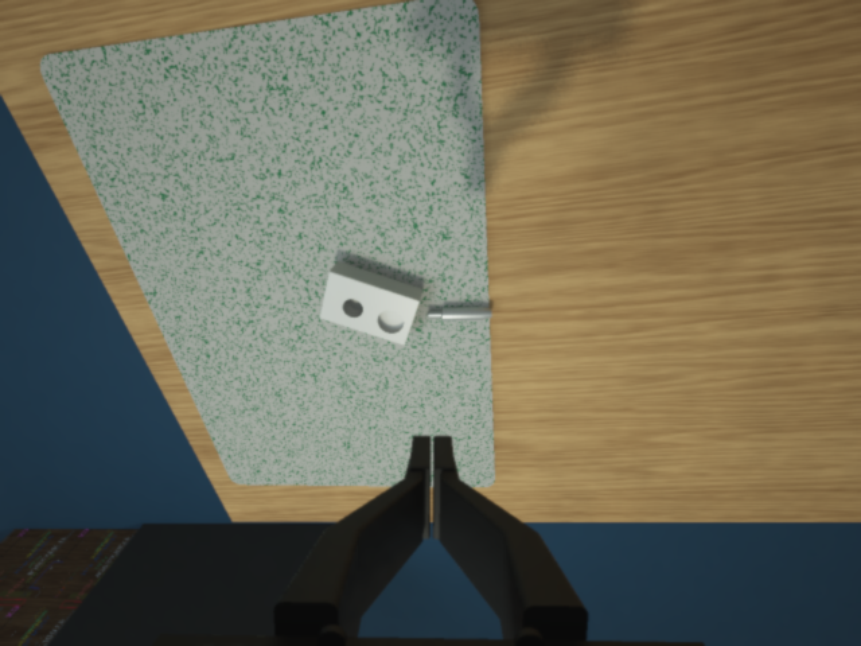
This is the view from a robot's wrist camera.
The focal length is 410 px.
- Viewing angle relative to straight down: 29 deg
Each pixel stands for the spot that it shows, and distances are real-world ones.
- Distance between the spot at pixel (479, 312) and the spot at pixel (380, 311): 6.9 centimeters
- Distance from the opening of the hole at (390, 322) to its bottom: 0.7 centimeters
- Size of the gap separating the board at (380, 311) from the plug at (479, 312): 0.8 centimeters
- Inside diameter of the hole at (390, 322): 1.9 centimeters
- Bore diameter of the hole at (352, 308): 1.5 centimeters
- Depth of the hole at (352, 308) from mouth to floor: 1.3 centimeters
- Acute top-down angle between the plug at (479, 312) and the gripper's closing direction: 4 deg
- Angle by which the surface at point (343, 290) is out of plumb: 90 deg
